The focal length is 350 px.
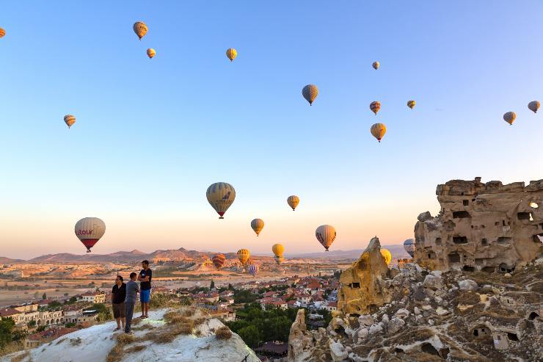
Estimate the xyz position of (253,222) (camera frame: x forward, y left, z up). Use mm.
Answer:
(55000, 2830, -6584)

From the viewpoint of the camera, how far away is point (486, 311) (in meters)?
17.3

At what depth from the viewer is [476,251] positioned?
24219 mm

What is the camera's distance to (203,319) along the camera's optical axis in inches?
437

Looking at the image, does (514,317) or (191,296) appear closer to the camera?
(514,317)

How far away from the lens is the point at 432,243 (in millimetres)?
25109

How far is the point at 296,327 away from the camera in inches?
899

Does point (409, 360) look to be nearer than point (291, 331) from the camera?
Yes

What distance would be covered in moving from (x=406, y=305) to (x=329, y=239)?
2251 centimetres

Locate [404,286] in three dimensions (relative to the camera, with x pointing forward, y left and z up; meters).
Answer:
(22.30, -8.50, -6.70)

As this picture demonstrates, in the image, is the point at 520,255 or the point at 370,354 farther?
the point at 520,255

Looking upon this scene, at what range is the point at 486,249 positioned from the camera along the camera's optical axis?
2405 cm

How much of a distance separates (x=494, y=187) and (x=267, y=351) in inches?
1029

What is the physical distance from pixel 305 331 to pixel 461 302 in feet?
32.4

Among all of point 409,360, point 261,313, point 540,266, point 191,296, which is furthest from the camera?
point 191,296

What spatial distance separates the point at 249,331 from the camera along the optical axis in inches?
1467

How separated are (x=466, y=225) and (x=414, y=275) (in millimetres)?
5587

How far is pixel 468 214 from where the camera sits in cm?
2498

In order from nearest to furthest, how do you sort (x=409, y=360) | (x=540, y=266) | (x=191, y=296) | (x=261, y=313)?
(x=409, y=360) < (x=540, y=266) < (x=261, y=313) < (x=191, y=296)

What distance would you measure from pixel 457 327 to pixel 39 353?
17.6 meters

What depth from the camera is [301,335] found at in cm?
2247

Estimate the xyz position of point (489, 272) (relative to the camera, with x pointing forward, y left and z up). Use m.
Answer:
(24.14, -15.03, -6.29)

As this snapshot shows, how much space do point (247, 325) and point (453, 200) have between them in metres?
26.6
